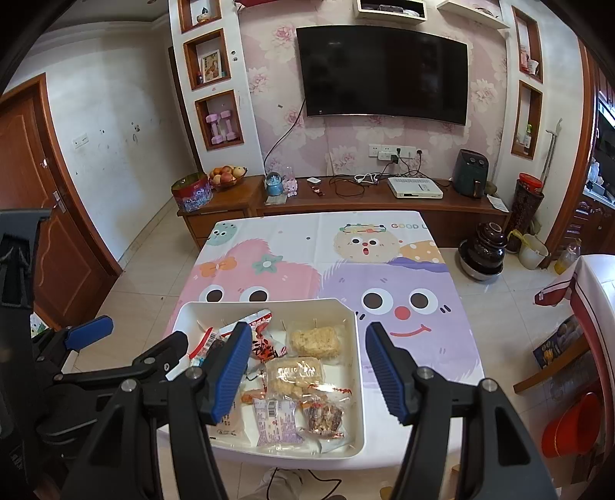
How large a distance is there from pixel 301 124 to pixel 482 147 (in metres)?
1.352

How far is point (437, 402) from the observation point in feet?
0.207

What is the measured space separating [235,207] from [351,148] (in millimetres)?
864

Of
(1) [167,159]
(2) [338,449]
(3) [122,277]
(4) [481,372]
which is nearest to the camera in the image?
(2) [338,449]

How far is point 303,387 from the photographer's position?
12.34 inches

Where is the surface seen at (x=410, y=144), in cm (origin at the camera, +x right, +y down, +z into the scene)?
(70.0, -82.9, 135.1)

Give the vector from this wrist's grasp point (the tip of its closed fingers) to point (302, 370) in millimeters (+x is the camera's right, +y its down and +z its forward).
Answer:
(-10, 121, 196)

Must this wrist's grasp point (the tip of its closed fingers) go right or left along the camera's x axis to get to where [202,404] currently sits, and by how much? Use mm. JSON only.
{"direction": "left", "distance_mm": 39}

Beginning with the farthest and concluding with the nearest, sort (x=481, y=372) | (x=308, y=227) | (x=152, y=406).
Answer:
1. (x=308, y=227)
2. (x=481, y=372)
3. (x=152, y=406)

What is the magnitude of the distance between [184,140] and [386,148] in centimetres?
262.0

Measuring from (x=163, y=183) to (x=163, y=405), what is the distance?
115.82 inches

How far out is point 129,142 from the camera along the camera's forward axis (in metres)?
1.621

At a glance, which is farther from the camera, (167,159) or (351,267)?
(167,159)

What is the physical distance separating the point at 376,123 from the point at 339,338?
4.708ft

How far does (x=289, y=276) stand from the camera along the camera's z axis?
0.537 m

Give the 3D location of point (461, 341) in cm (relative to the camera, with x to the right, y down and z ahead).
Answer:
(29.1, 14.5, 36.3)

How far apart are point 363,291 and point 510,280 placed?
4.816 ft

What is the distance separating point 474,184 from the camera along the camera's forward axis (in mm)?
1211

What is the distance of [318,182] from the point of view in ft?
5.047

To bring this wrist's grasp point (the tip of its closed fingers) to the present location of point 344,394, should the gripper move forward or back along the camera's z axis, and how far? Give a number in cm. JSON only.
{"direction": "forward", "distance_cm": 16.8}

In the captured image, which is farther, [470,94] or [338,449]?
[470,94]

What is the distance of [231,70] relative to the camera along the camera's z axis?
0.994 m

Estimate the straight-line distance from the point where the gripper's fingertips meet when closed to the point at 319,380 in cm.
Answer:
23.0

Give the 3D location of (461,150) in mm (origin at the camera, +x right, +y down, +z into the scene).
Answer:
(1047, -787, 1220)

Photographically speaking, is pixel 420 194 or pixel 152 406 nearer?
pixel 152 406

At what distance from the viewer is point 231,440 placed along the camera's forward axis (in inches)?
10.98

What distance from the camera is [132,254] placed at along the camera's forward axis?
183.5 cm
